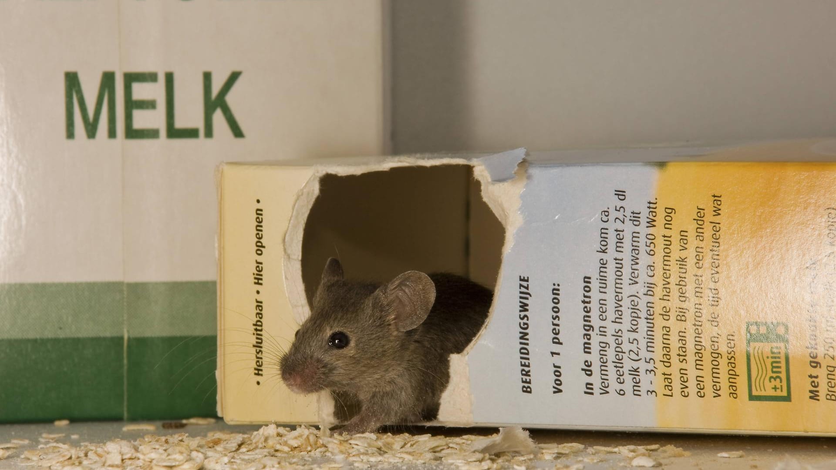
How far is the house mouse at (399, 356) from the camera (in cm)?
69.2
